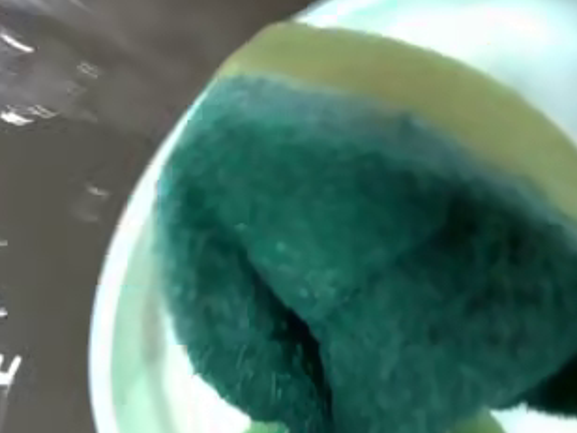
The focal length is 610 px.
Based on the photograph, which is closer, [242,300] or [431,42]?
[242,300]

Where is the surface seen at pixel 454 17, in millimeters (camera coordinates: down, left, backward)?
(-43, -36, -126)

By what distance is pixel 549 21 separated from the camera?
123 millimetres

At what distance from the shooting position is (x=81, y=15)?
0.128 meters

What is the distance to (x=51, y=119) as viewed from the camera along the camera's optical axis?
0.444 feet

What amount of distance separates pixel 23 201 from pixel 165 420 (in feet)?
0.209

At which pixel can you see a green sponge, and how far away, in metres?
(405, 315), 0.066 metres

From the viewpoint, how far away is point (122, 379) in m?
0.156

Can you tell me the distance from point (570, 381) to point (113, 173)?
0.345 ft

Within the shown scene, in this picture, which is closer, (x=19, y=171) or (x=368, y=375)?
(x=368, y=375)

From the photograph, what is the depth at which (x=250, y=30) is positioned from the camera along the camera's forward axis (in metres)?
0.131

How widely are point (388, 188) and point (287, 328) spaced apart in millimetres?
21

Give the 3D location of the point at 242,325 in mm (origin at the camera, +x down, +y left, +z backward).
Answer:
(12, 5, -71)

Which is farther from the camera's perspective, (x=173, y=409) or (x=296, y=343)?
(x=173, y=409)

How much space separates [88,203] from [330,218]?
0.300 ft

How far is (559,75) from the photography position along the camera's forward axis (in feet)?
0.424

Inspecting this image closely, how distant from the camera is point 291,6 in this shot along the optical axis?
130 millimetres

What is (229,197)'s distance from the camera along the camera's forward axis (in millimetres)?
69
